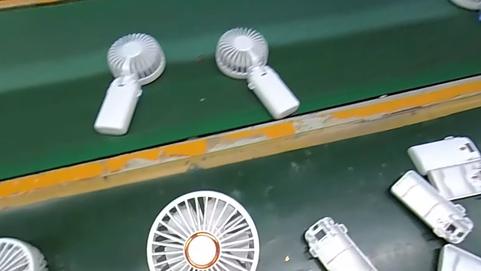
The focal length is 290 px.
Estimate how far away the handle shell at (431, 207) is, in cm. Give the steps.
Edge pixels: (402, 175), (466, 236)
True size ≈ 11.4 cm
Size in the image = √((466 − 402)² + (236 − 175)²) = 88 px
Depth = focal length × true size / size in the image = 290 × 11.4 / 88 = 37.6 cm
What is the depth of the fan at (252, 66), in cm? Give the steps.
Edge pixels: (229, 30), (277, 119)
True size ≈ 16.7 cm
Size in the image = √((277 − 229)² + (119 − 30)²) = 101 px
Depth = focal length × true size / size in the image = 290 × 16.7 / 101 = 48.0 cm
